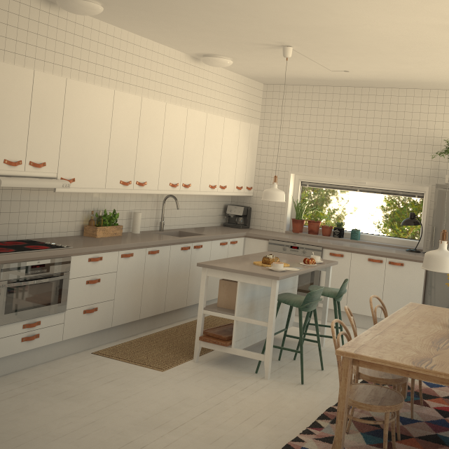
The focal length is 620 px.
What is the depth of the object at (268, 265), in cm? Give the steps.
Opposite edges: (253, 263), (290, 265)
Physical span ≈ 33.7 cm
Span in pixels = √((290 - 253)² + (265 - 263)²) = 37 px
Depth = focal length × physical span / span in pixels = 620 × 33.7 / 37 = 564.7 cm
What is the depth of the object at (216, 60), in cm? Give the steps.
Opposite edges: (200, 59), (232, 63)
Physical span ≈ 35.2 cm
Span in pixels = √((232 - 200)² + (63 - 59)²) = 32 px
Depth = focal length × physical span / span in pixels = 620 × 35.2 / 32 = 682.0 cm
